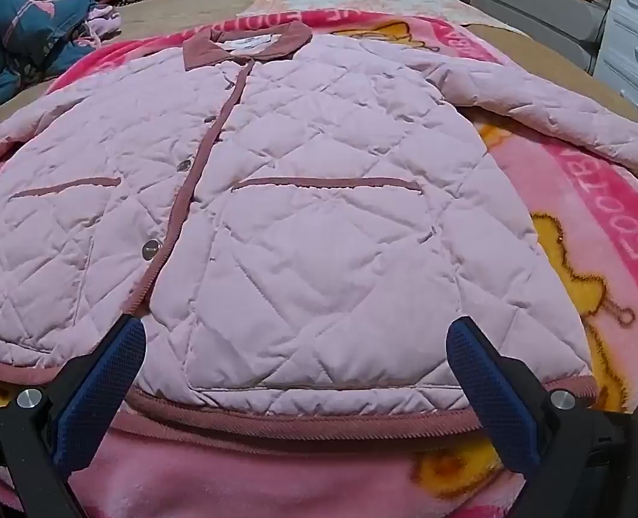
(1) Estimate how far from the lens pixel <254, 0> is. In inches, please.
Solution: ~41.7 in
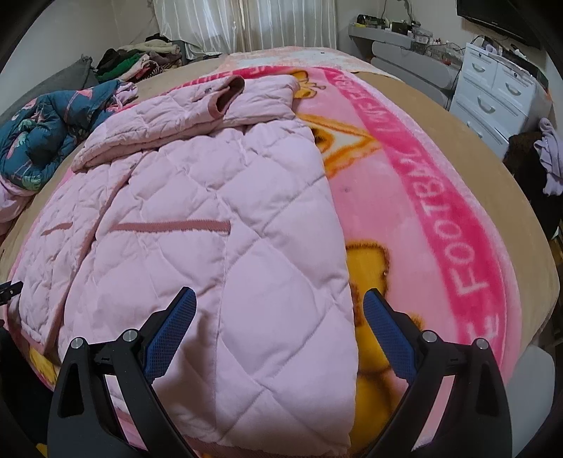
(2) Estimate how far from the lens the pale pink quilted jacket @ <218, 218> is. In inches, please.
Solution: ~7.0 in
